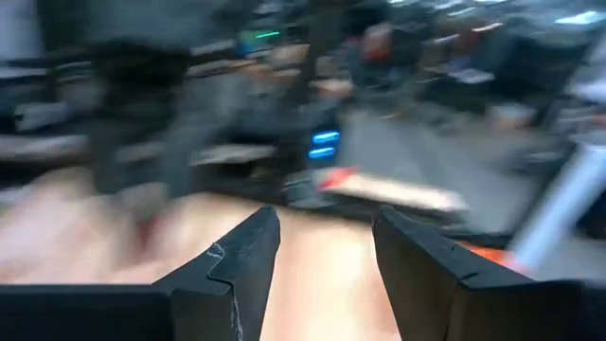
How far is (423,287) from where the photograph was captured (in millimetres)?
72

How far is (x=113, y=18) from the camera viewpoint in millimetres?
165

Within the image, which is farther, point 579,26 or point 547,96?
point 547,96

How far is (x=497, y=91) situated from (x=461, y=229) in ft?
13.35

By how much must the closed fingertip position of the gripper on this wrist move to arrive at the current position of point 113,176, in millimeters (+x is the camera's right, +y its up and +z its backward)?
(-112, 14, -56)

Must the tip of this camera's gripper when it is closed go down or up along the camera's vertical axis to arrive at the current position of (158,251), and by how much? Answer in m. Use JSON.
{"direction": "down", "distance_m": 0.090}

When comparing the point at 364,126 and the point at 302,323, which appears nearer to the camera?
the point at 302,323

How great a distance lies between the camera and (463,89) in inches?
152.43

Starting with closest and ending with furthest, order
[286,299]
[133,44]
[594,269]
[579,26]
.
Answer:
[133,44], [286,299], [594,269], [579,26]

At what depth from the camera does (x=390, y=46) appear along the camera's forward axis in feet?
12.19

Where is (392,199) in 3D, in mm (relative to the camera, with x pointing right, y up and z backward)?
(183, -63, -618)

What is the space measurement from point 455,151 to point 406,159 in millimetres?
920

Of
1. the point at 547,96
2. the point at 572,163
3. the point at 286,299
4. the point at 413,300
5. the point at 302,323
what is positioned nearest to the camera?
the point at 413,300

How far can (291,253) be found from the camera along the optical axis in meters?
0.45

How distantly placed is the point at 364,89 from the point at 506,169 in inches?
73.64

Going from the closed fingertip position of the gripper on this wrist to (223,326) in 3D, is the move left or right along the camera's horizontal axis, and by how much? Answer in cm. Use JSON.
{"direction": "left", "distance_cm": 2.4}

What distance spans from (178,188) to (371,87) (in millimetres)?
4029

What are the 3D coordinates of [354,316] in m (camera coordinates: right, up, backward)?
(0.065, -0.181, -0.373)

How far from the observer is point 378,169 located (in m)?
2.68

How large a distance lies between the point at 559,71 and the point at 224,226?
15.290 ft

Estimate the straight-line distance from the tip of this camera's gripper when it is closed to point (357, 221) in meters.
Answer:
0.45

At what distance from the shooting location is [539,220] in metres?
1.52

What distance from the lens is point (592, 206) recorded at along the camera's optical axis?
8.233 feet

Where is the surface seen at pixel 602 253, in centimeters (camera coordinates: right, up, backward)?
(230.6, -65.5, -233.6)

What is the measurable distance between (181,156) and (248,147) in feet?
0.19

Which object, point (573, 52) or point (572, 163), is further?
point (573, 52)

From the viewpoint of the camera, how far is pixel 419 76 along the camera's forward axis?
385.2cm
